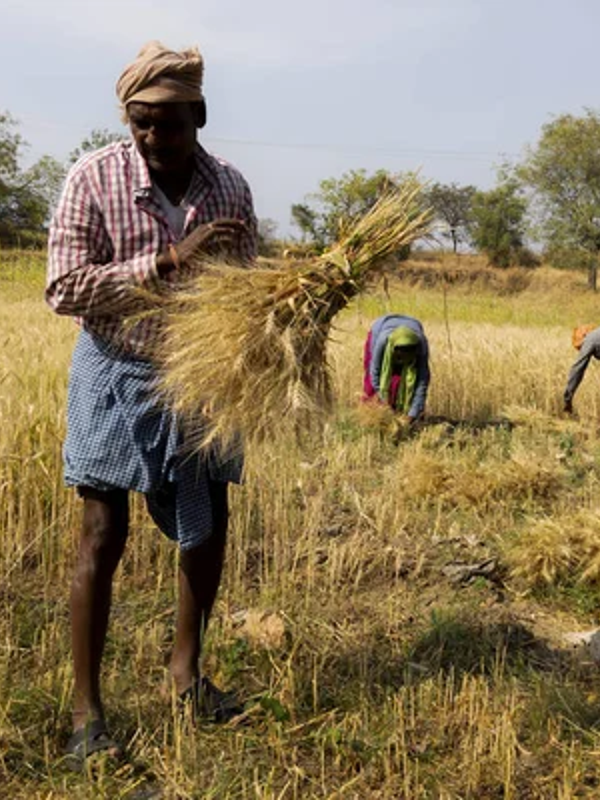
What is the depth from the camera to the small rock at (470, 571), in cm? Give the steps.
Opposite edges: (441, 574), (499, 568)
True size parallel to the image plane ≈ 23.8 cm
Size in the image = √((499 - 441)² + (574 - 568)²) = 58 px
Focal length ≈ 940 px
Distance = focal length · true size / size in the image = 940 · 23.8 / 58 = 385.7 cm
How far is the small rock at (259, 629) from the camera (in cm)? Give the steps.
Opposite edges: (231, 622), (287, 633)
True size parallel to the image plane ≈ 18.9 cm
Size in the image = √((287 - 231)² + (633 - 622)²) = 57 px
Distance = focal length · true size / size in the image = 940 · 18.9 / 57 = 311.7 cm
